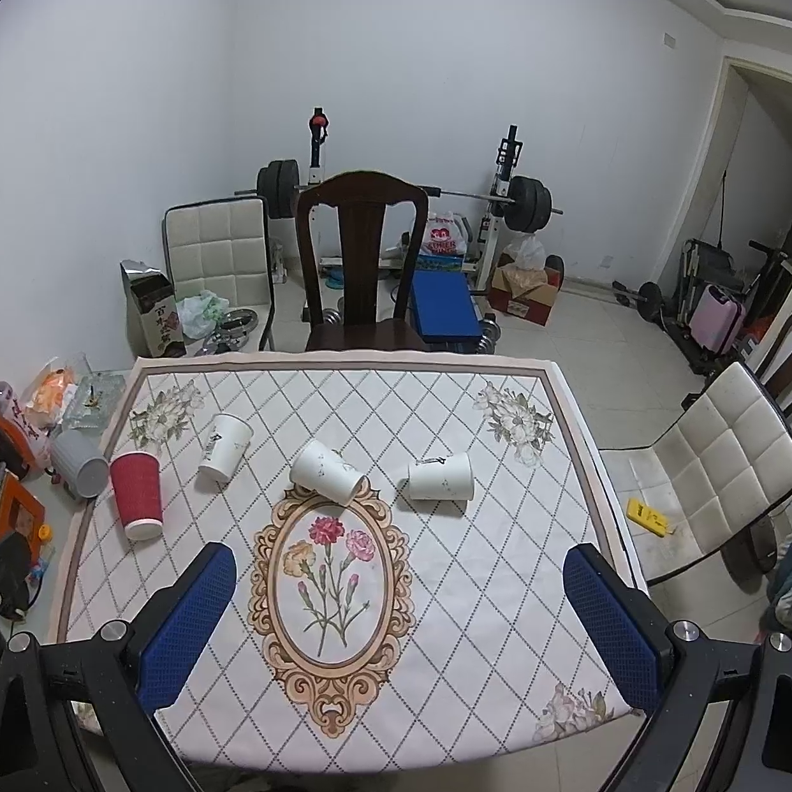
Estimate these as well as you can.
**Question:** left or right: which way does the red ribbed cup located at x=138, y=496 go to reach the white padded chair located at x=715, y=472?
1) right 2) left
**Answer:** 1

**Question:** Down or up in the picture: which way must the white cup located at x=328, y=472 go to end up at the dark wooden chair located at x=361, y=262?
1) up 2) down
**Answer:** 1

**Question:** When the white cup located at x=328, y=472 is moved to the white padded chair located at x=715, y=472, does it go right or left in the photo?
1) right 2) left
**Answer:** 1

